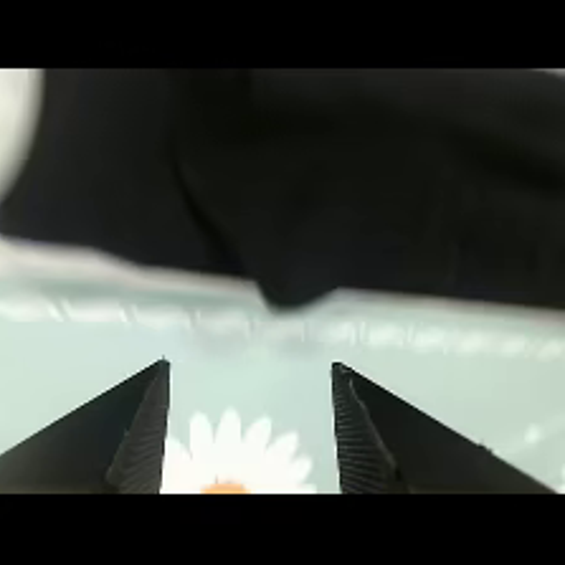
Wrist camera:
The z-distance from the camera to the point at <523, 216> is 0.409 m.
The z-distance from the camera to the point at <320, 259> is 0.356 m.
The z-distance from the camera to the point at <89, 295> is 0.309 m.
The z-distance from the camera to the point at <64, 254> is 0.302 m.
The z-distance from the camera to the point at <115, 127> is 0.307 m.
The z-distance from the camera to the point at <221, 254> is 0.334 m.
